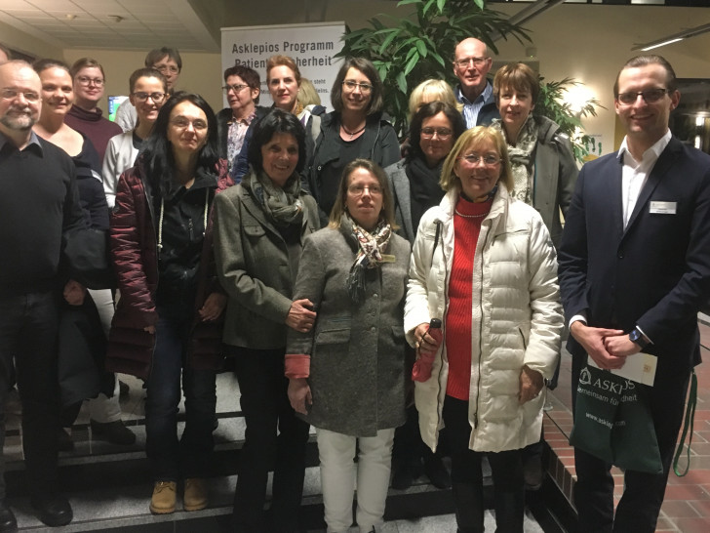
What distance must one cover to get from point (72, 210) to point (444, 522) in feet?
6.89

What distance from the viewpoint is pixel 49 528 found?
7.63 ft

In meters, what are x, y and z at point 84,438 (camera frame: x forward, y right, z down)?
(2.77, -1.34, 0.85)

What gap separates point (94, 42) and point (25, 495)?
307 inches

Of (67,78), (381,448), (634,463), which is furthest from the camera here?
(67,78)

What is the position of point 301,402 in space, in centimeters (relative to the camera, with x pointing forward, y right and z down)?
(201, -19, 49)

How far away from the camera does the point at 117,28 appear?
7.52 meters

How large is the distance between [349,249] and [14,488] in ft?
6.37

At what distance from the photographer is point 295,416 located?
2.19 meters

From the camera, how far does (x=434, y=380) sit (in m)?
1.91

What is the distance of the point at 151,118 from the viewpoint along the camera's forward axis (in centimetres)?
273

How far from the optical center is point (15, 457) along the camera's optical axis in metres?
2.66

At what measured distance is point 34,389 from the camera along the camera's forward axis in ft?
7.38

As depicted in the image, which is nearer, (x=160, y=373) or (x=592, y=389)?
(x=592, y=389)

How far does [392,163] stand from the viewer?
254 cm

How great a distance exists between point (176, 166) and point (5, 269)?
2.41ft

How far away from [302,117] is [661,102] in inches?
72.2

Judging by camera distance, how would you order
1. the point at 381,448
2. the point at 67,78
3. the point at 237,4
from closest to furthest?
the point at 381,448 < the point at 67,78 < the point at 237,4

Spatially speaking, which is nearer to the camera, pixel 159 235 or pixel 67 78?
pixel 159 235

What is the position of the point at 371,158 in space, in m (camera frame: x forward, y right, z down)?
(2.53, 0.07, -0.49)

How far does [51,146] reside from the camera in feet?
7.43

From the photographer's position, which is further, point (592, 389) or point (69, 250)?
point (69, 250)

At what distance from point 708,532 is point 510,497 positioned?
0.87 meters
